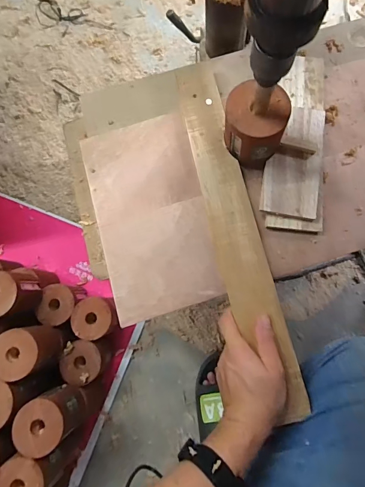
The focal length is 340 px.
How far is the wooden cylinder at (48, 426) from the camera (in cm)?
57.9
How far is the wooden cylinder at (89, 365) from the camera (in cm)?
69.5
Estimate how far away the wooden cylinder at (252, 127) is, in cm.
45.1
